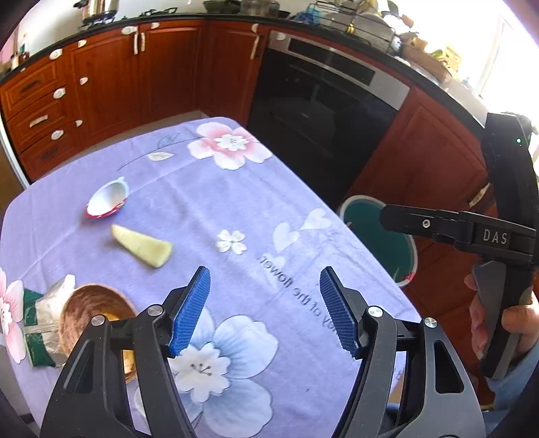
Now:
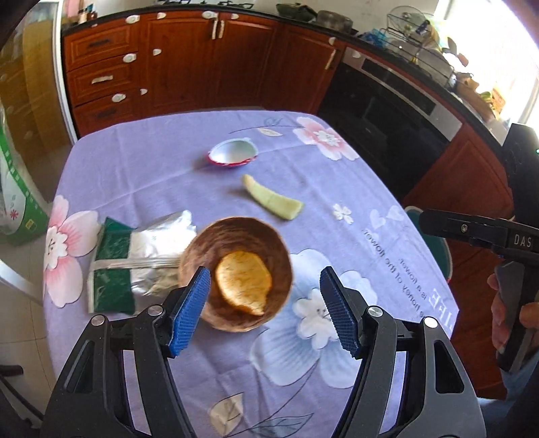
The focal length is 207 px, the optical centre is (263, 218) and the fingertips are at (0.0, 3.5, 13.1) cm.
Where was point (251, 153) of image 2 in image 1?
[123, 196]
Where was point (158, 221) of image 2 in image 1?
[52, 288]
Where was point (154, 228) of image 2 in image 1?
[47, 297]
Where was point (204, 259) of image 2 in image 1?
[82, 322]
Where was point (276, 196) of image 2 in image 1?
[147, 240]
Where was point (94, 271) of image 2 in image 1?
[25, 335]
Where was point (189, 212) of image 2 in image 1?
[71, 276]
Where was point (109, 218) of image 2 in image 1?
[26, 288]
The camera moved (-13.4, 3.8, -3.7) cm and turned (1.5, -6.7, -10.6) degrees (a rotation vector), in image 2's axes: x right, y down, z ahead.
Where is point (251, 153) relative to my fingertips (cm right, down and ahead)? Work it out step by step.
In image 1: (123, 196)
Lens distortion: too large to triangulate
Estimated depth ≈ 28.8 cm
Right of the camera ≈ -1.7 cm
Down from the camera ≈ -9.3 cm
Offset = (right, down, depth) - fingertips = (-1.7, -9.3, 28.8) - (0.0, 3.5, 13.1) = (-1.7, -12.8, 15.7) cm
Between the fingers? no
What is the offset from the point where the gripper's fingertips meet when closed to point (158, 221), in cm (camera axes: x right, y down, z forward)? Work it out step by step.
In image 1: (52, 288)
Lens distortion: too large to triangulate
Estimated depth ≈ 19.6 cm
Right of the camera ≈ -10.9 cm
Down from the camera ≈ 0.3 cm
Offset = (right, down, depth) - fingertips = (-10.9, 0.3, 19.6) - (0.0, 3.5, 13.1) = (-10.9, -3.2, 6.5) cm
Between the fingers? no
